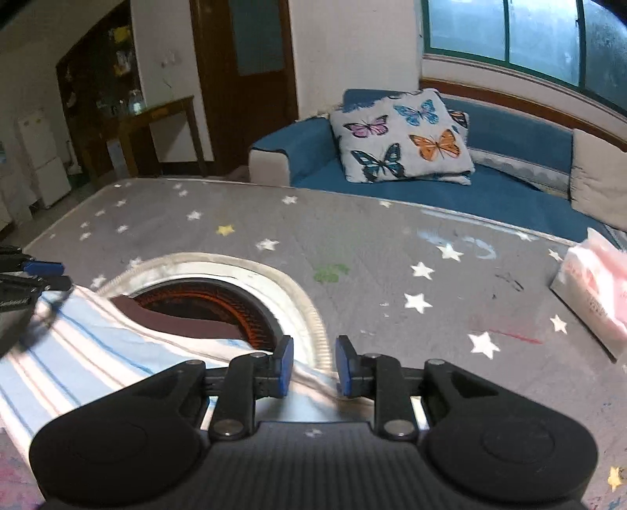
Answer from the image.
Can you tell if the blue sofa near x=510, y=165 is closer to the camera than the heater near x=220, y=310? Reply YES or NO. NO
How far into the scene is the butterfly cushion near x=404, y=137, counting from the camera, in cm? The camera is separated from the butterfly cushion near x=404, y=137 by 117.3 cm.
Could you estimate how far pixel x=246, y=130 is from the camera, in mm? The z-distance from the camera to pixel x=246, y=130 is 2210 mm.
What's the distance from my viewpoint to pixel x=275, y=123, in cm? In camera coordinates, pixel x=275, y=123 has a depth of 205.7 cm.
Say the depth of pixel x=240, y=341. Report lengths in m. Pixel x=240, y=341 sits 0.217 m from the camera.
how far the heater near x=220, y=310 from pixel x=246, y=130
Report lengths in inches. The vector from the heater near x=220, y=310 to pixel x=246, y=130 has a length of 92.3 in.
